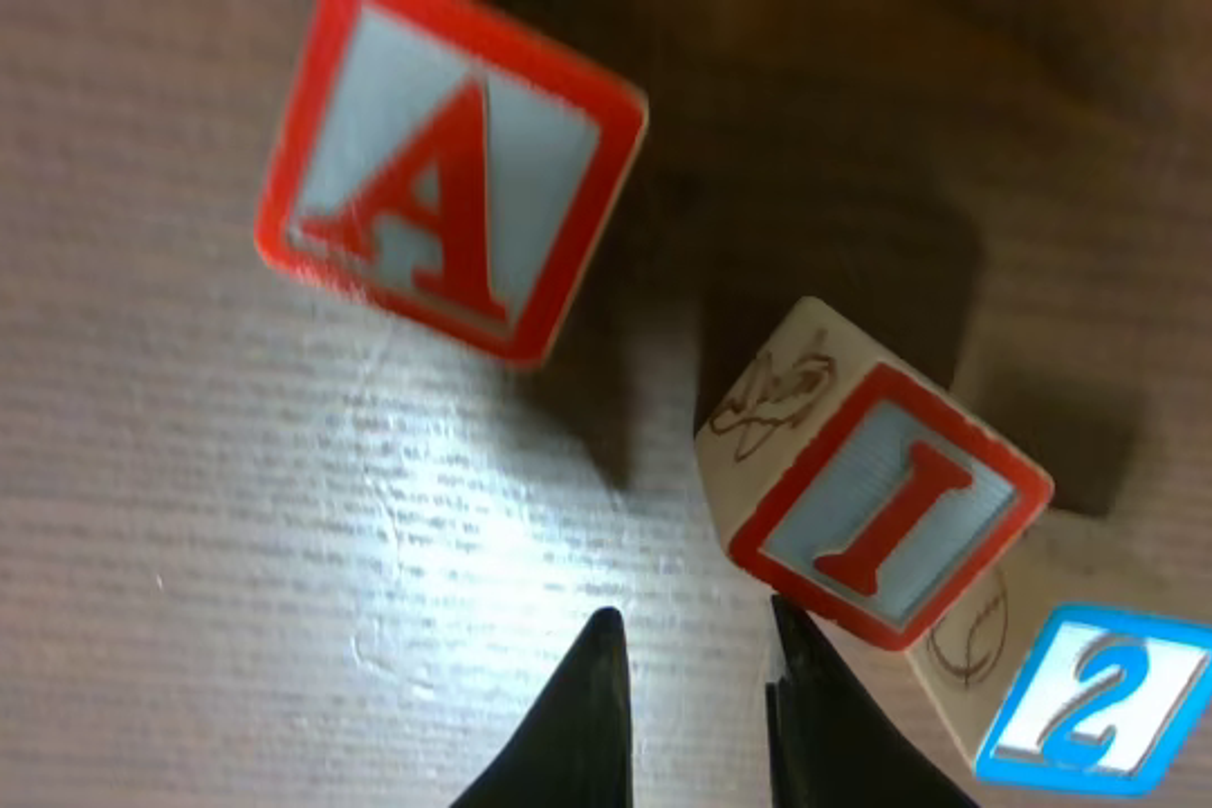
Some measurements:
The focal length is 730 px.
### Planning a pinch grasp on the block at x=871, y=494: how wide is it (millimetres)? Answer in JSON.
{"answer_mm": 40}

